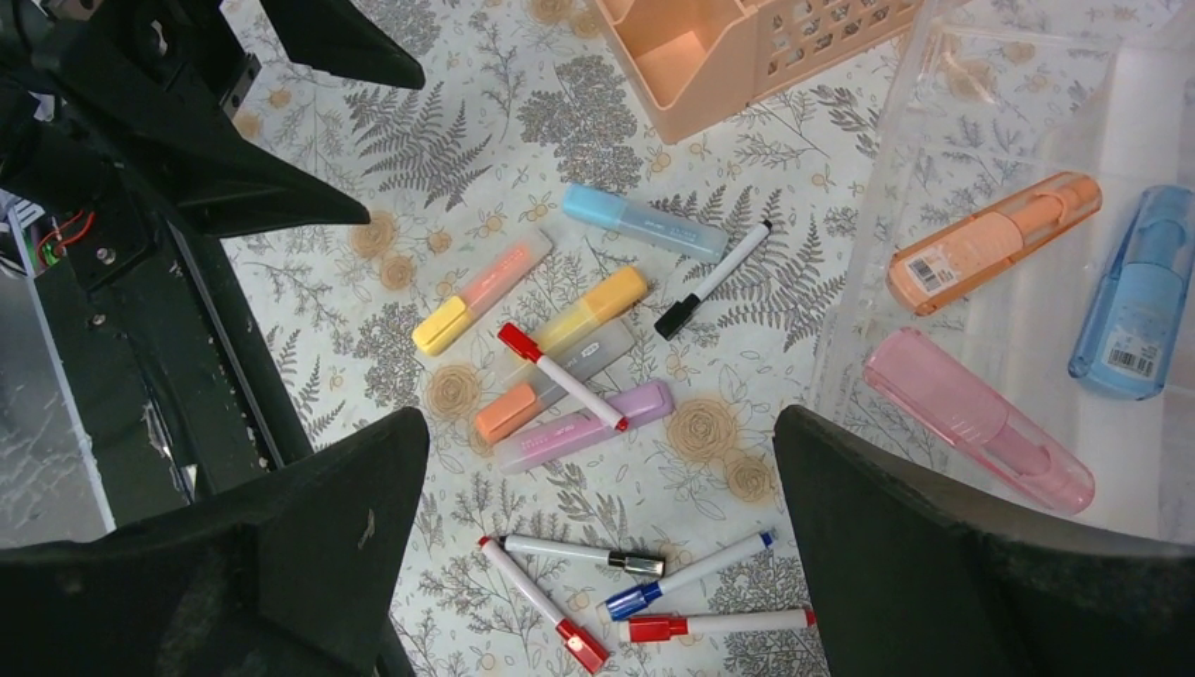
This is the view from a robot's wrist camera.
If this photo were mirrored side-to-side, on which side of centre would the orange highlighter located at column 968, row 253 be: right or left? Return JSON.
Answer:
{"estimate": "left"}
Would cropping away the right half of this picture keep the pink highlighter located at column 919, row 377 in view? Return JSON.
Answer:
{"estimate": "no"}
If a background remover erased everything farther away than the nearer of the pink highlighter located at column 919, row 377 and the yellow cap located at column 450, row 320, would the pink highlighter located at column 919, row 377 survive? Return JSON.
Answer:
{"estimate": "yes"}
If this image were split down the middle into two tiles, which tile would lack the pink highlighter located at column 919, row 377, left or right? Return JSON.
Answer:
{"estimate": "left"}
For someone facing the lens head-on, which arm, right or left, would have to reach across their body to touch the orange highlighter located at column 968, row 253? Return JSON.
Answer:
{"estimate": "right"}
